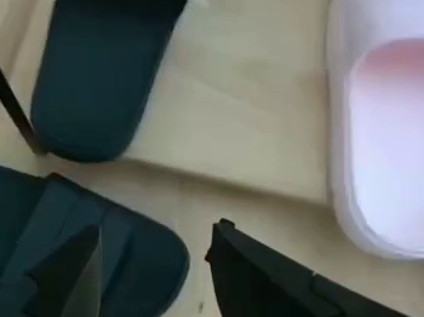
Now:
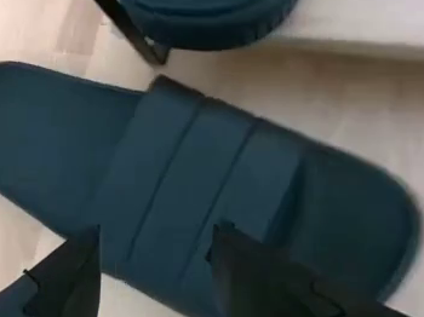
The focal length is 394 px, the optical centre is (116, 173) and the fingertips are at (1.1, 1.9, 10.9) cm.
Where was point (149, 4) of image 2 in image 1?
[59, 139]
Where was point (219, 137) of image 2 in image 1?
[89, 214]
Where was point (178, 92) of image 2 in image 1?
[67, 184]
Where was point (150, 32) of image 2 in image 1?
[52, 149]
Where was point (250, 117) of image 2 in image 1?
[105, 202]
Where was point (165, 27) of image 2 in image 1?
[65, 151]
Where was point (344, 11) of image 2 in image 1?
[154, 147]
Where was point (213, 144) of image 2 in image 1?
[86, 218]
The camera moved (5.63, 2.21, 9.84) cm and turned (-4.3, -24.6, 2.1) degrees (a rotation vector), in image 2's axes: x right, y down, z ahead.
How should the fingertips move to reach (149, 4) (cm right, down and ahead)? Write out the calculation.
Same point in image 1: (59, 139)
Lens distortion: small
With the camera's turn undone = (59, 139) rotated by (4.3, 24.6, -2.1) degrees = (230, 106)
Parallax in y = 106 − 4 = 102 px
Pixels from centre = 106 − 173 = -67 px
Depth = (focal length × move down − pixels from centre × move ahead) / parallax = (394 × 2.21 − (-67) × 9.84) / 102 = (870.74 − (-659.28)) / 102 = 1530.02 / 102 = 15.0 cm
Right of the camera = (x − centre x) × depth / focal length = (149 − 116) × 15.0 / 394 = 1.3 cm
Down from the camera = (y − centre y) × depth / focal length = (4 − 173) × 15.0 / 394 = -6.4 cm
From the fingertips = (right, down, depth) − fingertips = (1.3, -6.4, 15.0) − (1.1, 1.9, 10.9) = (0.2, -8.3, 4.1) cm
Between the fingers? no
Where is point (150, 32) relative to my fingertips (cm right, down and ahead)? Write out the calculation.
Same point in image 1: (52, 149)
Lens distortion: small
With the camera's turn undone = (52, 149) rotated by (4.3, 24.6, -2.1) degrees = (223, 117)
Parallax in y = 117 − 32 = 85 px
Pixels from centre = 117 − 173 = -56 px
Depth = (focal length × move down − pixels from centre × move ahead) / parallax = (394 × 2.21 − (-56) × 9.84) / 85 = (870.74 − (-551.04)) / 85 = 1421.78 / 85 = 16.7 cm
Right of the camera = (x − centre x) × depth / focal length = (150 − 116) × 16.7 / 394 = 1.4 cm
Down from the camera = (y − centre y) × depth / focal length = (32 − 173) × 16.7 / 394 = -6.0 cm
From the fingertips = (right, down, depth) − fingertips = (1.4, -6.0, 16.7) − (1.1, 1.9, 10.9) = (0.3, -7.9, 5.8) cm
Between the fingers? no
